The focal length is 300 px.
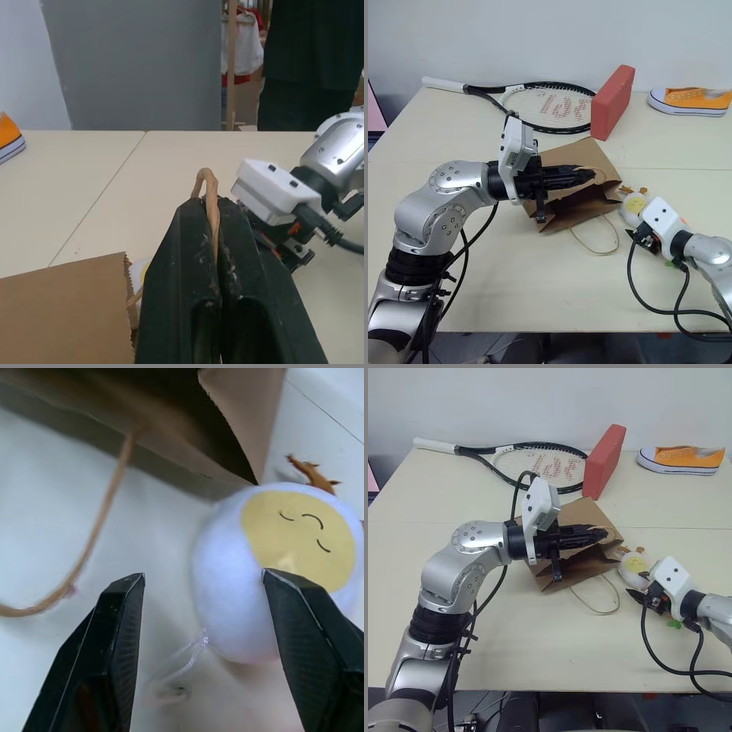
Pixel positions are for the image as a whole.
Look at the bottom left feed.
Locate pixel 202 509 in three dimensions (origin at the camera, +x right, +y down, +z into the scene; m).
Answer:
(0.012, -0.023, 0.167)

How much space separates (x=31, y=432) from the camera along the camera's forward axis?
170mm

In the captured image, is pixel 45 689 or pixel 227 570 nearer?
pixel 45 689

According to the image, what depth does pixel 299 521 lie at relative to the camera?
127 mm

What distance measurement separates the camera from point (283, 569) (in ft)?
0.371

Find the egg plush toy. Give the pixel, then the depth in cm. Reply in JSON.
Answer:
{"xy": [278, 565], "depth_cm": 11.4}

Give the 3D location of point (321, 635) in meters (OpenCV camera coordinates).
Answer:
(0.030, 0.019, 0.066)

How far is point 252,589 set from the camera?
0.110m

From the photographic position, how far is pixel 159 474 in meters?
0.171

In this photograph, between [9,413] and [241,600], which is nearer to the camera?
[241,600]

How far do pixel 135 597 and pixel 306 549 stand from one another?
0.071 metres

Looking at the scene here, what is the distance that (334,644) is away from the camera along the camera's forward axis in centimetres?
6.3

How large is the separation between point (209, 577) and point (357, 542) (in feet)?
0.218

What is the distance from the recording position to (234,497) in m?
0.141

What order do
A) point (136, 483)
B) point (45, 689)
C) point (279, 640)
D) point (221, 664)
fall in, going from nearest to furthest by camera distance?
1. point (45, 689)
2. point (279, 640)
3. point (221, 664)
4. point (136, 483)

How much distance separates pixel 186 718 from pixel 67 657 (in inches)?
2.64

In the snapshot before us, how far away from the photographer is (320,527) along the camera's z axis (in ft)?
0.415

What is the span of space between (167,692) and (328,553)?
3.28 inches
